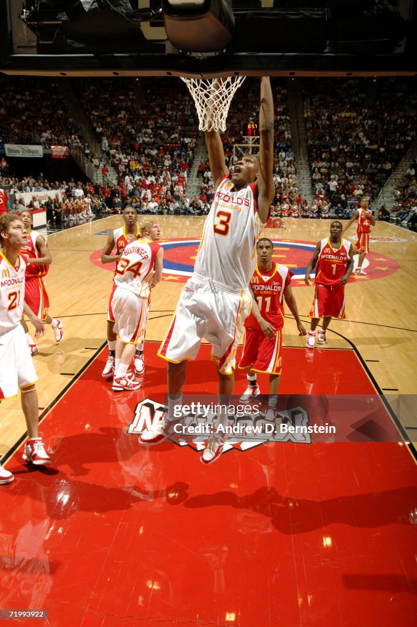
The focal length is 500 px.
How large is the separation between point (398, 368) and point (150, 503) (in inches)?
148

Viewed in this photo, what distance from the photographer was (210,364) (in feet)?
19.7

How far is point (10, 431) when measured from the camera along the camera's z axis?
14.1 ft

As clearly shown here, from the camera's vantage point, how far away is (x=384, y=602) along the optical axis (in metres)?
2.65

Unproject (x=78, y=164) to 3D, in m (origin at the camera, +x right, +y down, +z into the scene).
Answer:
(-6.43, -7.40, 24.88)

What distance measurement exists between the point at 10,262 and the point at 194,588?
8.09 feet

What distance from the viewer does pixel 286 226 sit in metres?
19.8

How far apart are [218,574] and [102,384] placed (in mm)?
2863

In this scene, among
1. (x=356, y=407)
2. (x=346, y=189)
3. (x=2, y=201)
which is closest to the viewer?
(x=356, y=407)

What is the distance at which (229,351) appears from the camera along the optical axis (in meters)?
3.46

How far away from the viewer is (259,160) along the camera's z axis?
320cm

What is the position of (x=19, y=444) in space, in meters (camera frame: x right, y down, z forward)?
(-1.54, 1.07, 4.11)

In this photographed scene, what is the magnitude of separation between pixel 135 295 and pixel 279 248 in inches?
379

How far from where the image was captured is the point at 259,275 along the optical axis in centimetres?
493

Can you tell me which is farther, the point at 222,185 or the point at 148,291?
the point at 148,291

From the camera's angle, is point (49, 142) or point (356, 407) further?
point (49, 142)

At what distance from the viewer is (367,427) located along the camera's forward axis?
4.50 meters

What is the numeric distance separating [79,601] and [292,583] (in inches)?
44.9

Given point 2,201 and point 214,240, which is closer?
point 214,240

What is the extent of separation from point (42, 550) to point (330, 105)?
29.3m

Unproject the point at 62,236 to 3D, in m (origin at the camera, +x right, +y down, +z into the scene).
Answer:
(-4.70, -2.50, 16.19)

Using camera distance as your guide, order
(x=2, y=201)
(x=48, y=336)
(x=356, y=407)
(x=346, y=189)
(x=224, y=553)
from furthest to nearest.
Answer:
(x=346, y=189) > (x=2, y=201) > (x=48, y=336) > (x=356, y=407) > (x=224, y=553)

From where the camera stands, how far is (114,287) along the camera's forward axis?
5.26 meters
